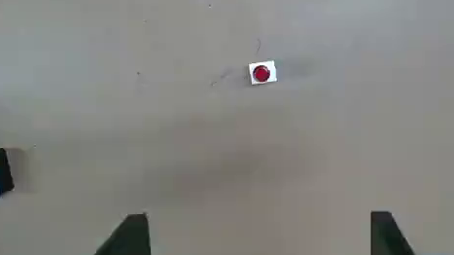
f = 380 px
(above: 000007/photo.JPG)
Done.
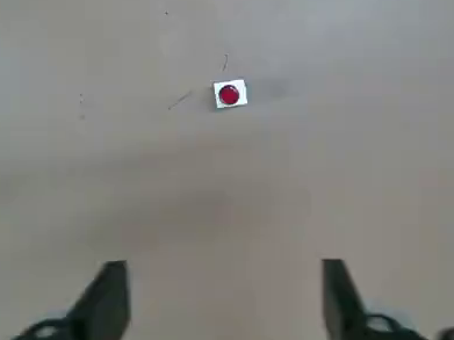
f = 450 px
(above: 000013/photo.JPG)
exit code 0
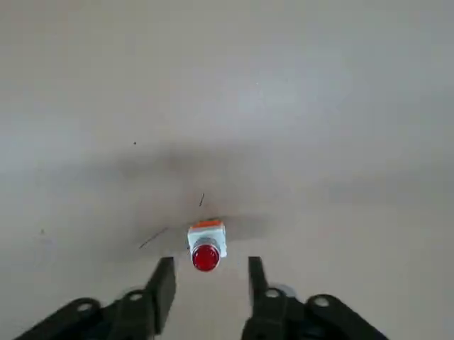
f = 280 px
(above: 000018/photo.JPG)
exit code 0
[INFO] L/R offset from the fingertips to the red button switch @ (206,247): 12 mm left
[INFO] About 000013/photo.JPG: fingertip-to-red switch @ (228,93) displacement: 21 mm left, 37 mm up, 359 mm forward
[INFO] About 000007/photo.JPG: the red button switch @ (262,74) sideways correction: 23 mm left
